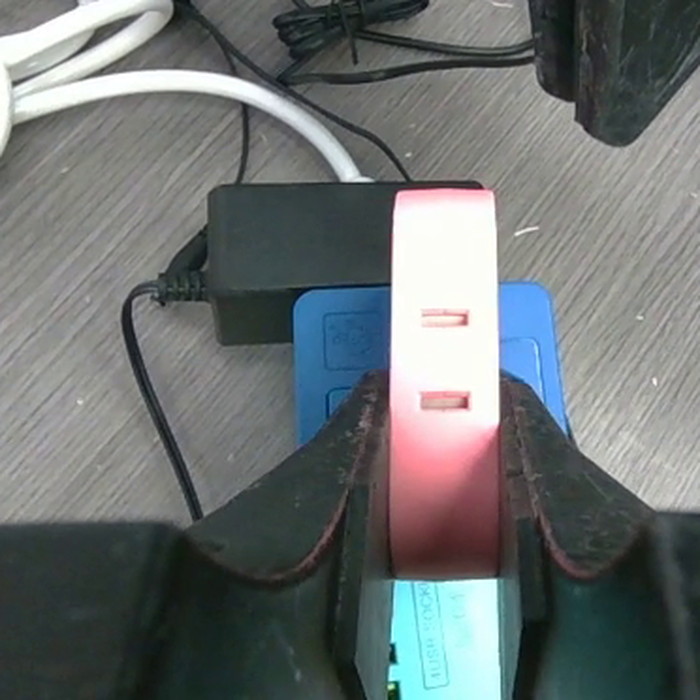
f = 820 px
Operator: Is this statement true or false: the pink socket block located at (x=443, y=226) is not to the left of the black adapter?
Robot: true
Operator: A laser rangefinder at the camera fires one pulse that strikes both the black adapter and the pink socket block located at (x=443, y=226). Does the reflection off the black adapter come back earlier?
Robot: no
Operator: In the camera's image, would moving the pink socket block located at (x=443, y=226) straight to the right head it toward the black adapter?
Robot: no
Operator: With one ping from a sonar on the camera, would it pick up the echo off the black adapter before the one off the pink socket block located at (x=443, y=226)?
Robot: no
